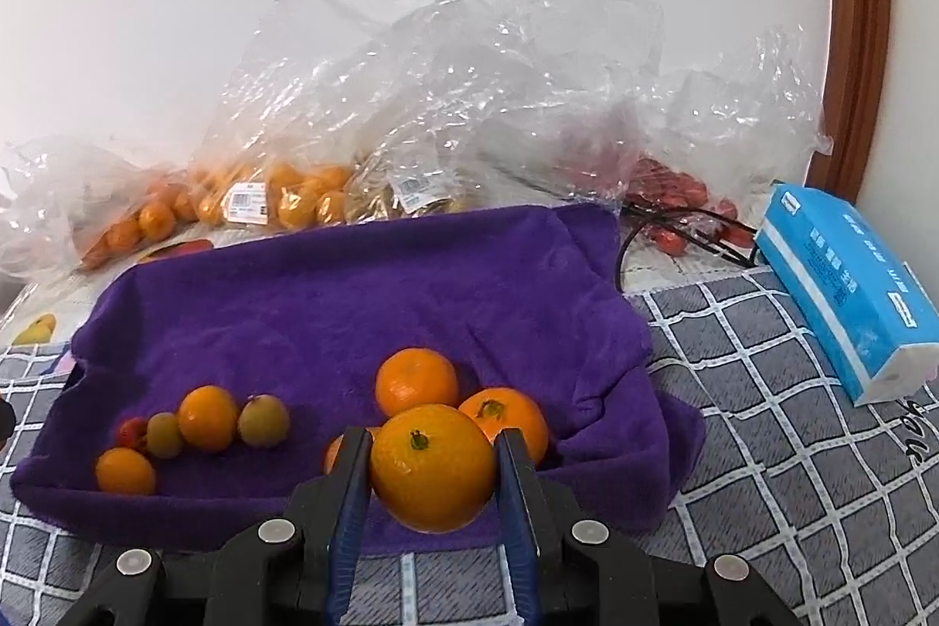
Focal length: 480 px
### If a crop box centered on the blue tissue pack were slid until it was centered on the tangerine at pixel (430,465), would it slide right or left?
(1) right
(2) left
2

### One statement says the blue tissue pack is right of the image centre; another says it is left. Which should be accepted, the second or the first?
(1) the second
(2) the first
2

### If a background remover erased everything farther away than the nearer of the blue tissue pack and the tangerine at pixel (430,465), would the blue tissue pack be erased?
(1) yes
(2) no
1

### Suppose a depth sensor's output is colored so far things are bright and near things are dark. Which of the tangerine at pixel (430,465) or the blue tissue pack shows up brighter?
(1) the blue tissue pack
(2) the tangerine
1

